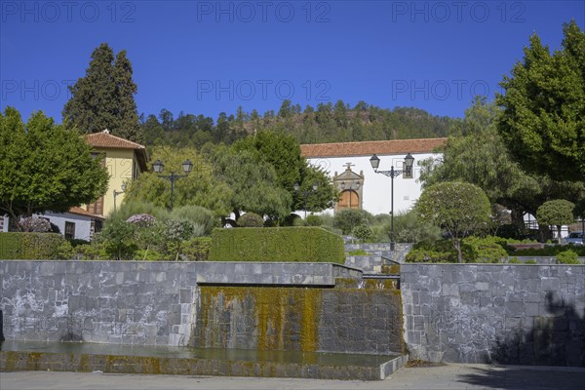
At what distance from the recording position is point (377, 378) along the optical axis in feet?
35.9

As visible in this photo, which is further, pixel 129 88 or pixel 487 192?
pixel 129 88

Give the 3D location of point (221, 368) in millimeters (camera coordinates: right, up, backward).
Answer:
(-1306, -3197, -11477)

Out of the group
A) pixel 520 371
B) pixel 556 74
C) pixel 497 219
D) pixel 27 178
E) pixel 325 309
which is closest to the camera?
pixel 520 371

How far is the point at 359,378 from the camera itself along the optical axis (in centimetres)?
1091

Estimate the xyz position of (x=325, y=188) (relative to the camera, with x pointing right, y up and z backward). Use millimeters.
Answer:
(2453, 476, -46656)

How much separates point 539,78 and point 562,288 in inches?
332

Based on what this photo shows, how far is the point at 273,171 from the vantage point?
40.4 meters

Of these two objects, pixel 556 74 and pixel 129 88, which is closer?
pixel 556 74

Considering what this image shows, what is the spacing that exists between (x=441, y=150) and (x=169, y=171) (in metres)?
19.0

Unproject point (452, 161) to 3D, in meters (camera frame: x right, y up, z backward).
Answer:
(9.41, 1.97, -36.44)

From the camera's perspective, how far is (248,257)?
17.3 m

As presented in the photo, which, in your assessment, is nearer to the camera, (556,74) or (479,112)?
(556,74)

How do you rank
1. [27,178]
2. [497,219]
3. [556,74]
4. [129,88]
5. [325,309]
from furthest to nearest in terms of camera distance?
1. [129,88]
2. [497,219]
3. [27,178]
4. [556,74]
5. [325,309]

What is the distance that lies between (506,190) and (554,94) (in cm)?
1617

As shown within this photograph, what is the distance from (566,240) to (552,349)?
74.7ft

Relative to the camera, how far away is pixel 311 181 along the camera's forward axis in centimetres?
4541

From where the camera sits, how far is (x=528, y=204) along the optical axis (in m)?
37.4

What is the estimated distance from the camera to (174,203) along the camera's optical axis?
32.4 meters

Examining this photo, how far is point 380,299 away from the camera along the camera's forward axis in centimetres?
1483

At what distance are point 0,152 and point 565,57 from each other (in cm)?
2061

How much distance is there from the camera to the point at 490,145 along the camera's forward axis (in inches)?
1384

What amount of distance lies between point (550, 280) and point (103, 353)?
10.1 meters
